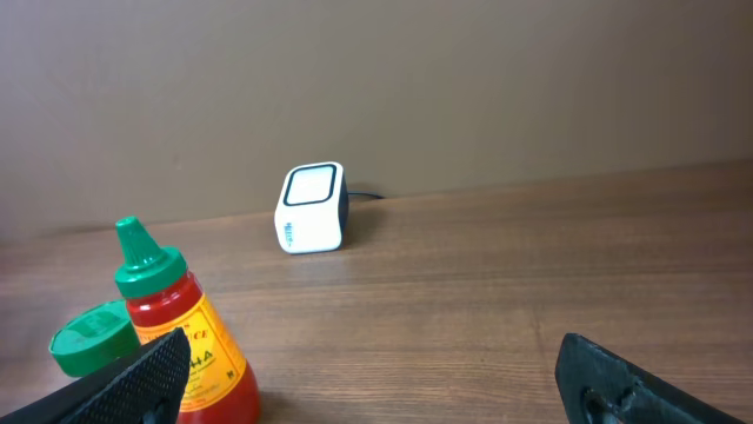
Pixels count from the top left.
the green-lidded jar at pixel (x=95, y=339) sideways distance from gripper = left by 0.22 meters
the green-lidded jar at pixel (x=95, y=339) approach-axis distance ahead of gripper = 0.15 meters
